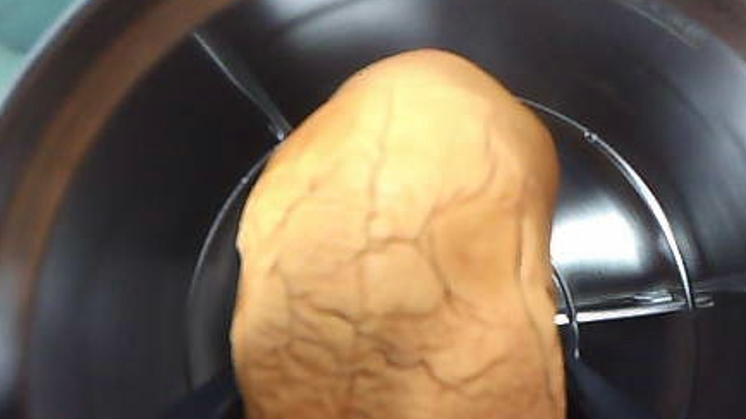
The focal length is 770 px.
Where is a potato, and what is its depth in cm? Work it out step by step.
Position in the image: (401, 354)
Endpoints: (231, 329), (557, 329)
Span in the image = 557 - 231 = 326 px
Physical span ≈ 4.1 cm
Depth = focal length * physical span / span in the image = 770 * 4.1 / 326 = 9.7 cm
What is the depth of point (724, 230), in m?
0.15
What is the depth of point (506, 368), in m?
0.09
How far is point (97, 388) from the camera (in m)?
0.14
